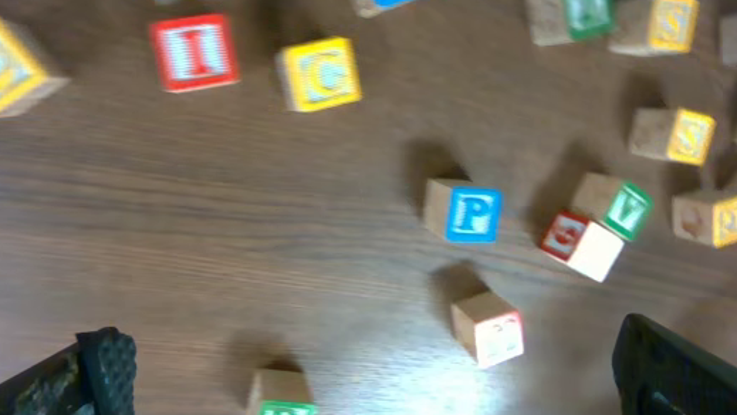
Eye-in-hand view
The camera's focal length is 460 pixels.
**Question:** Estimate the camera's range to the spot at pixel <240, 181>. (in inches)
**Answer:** 10 inches

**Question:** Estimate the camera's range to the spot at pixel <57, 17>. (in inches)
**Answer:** 8 inches

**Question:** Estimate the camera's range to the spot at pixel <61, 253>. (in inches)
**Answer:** 9 inches

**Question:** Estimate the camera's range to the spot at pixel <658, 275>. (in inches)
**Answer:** 14 inches

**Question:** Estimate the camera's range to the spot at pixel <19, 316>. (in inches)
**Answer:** 9 inches

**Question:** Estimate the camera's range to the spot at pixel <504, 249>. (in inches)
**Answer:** 12 inches

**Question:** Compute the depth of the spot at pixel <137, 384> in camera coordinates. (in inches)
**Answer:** 4 inches

